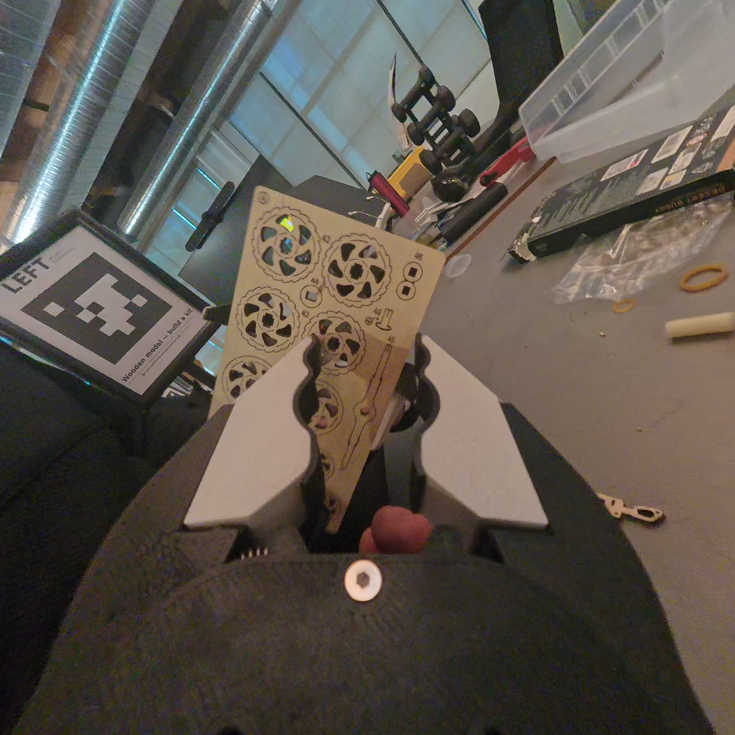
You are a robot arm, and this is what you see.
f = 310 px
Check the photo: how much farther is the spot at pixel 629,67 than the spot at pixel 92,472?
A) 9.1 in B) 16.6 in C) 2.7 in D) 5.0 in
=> A
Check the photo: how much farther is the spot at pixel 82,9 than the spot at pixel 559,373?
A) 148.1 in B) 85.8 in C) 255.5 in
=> B
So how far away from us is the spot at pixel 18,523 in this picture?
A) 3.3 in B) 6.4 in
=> B
